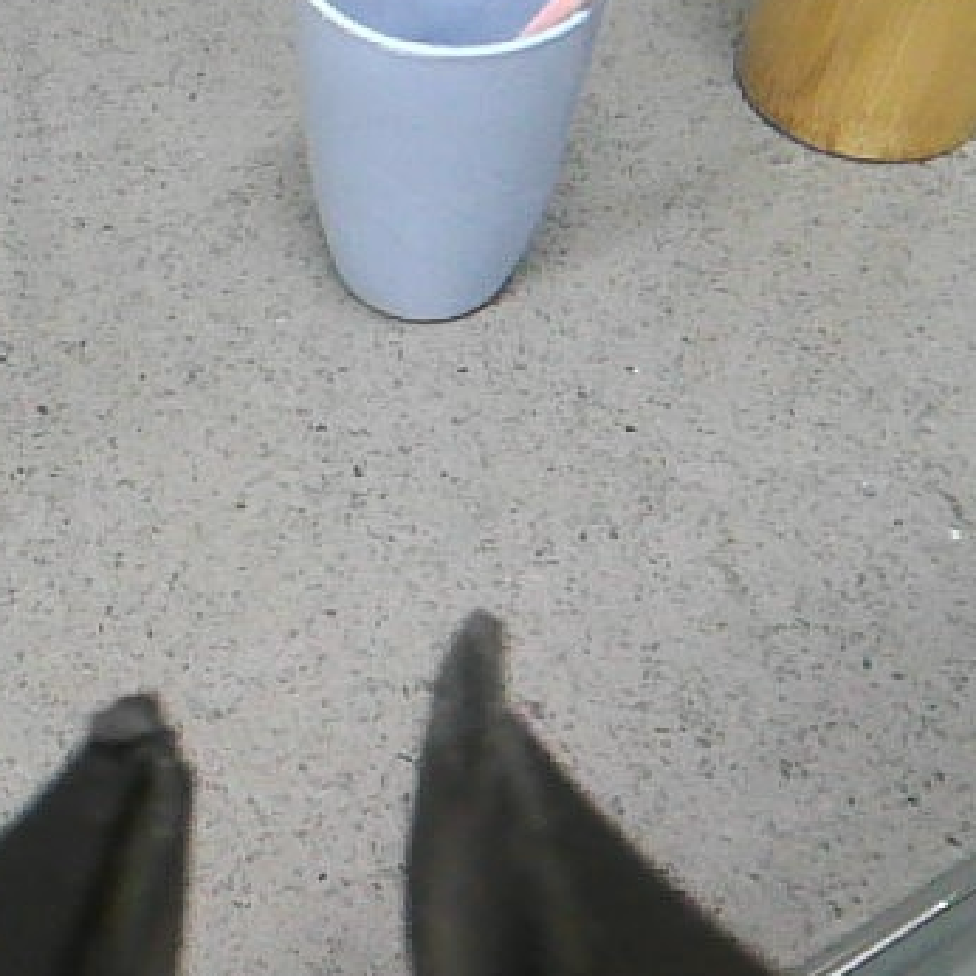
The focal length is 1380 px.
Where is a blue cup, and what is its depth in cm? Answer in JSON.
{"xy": [438, 114], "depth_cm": 32.5}
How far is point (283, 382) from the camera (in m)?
0.392
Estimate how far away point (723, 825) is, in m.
0.317
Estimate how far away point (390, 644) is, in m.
0.344
